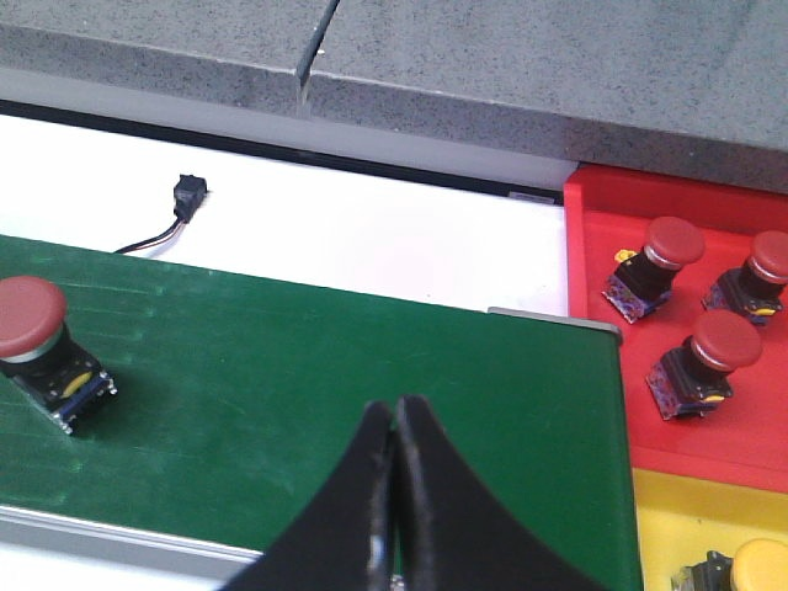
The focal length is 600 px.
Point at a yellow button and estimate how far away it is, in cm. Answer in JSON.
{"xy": [761, 559], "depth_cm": 27.3}
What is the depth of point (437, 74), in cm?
45.5
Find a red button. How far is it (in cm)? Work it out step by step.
Location: (31, 301)
Edges: (33, 277), (33, 350)
Span in the image = 350 - 277 = 73 px
Actual span ~ 3.2 cm
Depth = focal length * actual span / span in the image = 600 * 3.2 / 73 = 26.3 cm
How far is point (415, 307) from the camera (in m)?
0.352
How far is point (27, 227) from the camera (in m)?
0.457
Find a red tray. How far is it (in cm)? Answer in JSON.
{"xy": [736, 446], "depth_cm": 38.6}
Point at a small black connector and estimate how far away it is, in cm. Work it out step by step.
Location: (190, 191)
Edges: (177, 216), (196, 178)
Span in the image = sqrt((196 - 177)**2 + (216 - 178)**2) = 42 px
Actual span ~ 3.5 cm
Depth = focal length * actual span / span in the image = 600 * 3.5 / 42 = 50.0 cm
